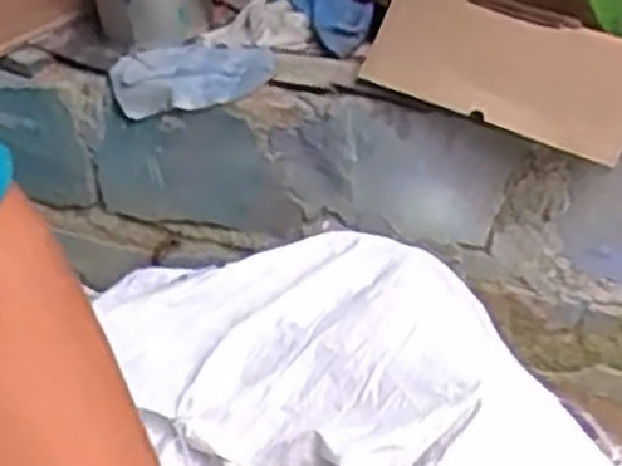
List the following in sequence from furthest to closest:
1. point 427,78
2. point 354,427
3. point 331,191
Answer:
1. point 331,191
2. point 427,78
3. point 354,427

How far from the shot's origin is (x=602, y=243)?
1.18 metres

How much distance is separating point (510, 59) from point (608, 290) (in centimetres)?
31.7

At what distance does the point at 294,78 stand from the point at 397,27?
5.61 inches

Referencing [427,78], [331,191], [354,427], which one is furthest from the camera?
[331,191]

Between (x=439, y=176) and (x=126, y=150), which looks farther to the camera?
(x=126, y=150)

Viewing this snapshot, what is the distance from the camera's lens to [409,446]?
979 mm

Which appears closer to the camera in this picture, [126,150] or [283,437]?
[283,437]

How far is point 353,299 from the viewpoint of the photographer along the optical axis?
1109mm

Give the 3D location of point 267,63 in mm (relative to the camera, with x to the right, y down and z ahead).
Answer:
(-56, -216, 1261)

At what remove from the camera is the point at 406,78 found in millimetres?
1149

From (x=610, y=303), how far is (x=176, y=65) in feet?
2.02

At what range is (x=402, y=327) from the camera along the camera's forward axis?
1107mm

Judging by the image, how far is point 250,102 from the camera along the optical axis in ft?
4.05

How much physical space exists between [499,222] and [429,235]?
0.09 m

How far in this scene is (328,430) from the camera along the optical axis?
1.04 meters

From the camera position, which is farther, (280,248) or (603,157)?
(280,248)

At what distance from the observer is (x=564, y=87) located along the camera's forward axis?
106.1 centimetres

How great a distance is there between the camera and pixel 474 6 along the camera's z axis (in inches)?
44.62

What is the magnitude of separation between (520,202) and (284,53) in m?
0.36

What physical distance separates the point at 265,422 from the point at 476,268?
34.0 centimetres

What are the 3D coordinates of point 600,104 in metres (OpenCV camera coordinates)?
(0.302, -0.134, 1.046)

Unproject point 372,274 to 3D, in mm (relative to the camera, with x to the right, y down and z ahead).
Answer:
(72, 48, 1159)
